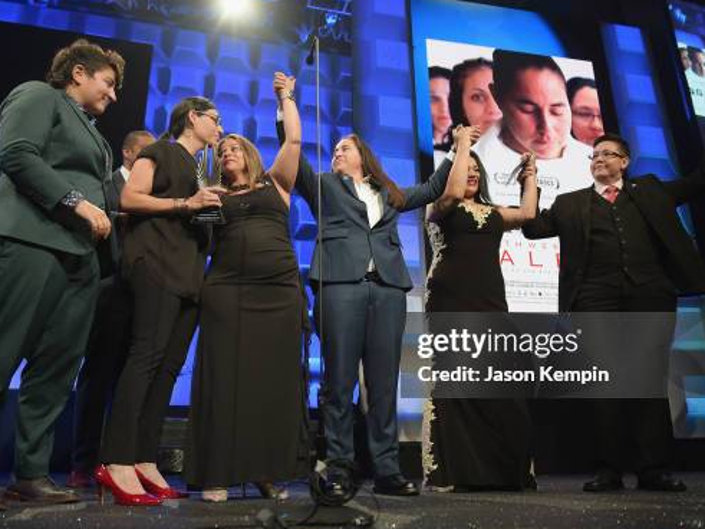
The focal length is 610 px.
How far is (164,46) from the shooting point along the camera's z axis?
447cm

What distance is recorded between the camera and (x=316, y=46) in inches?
78.4

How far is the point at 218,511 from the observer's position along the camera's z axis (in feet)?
5.52

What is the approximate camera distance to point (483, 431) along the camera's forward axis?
2.52m

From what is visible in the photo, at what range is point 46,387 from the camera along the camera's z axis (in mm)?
1759

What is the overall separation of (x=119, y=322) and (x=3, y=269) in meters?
0.67

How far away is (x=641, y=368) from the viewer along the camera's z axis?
2.60 m

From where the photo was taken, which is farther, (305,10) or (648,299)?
(305,10)

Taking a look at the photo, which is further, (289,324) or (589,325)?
(589,325)

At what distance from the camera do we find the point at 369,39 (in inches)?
190

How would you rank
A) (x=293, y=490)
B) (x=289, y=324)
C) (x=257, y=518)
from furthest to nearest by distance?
(x=293, y=490) > (x=289, y=324) > (x=257, y=518)

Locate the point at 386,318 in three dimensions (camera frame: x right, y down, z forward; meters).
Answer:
(0.13, 0.21, 2.36)

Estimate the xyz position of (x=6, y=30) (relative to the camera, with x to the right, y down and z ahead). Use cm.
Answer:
(-229, -155, 391)

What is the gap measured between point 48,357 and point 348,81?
11.7ft

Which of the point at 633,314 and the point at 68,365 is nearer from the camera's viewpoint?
the point at 68,365

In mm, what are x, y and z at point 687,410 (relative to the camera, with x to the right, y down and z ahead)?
(2370, 1034, 4463)

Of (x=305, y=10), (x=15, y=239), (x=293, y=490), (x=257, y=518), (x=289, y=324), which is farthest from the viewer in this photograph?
(x=305, y=10)

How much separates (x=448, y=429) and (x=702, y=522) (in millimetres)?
1106

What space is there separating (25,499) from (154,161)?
1117 millimetres

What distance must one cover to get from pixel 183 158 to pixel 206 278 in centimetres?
43

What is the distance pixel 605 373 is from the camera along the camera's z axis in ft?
8.87

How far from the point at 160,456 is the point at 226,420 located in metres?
1.36

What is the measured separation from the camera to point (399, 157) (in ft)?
15.1
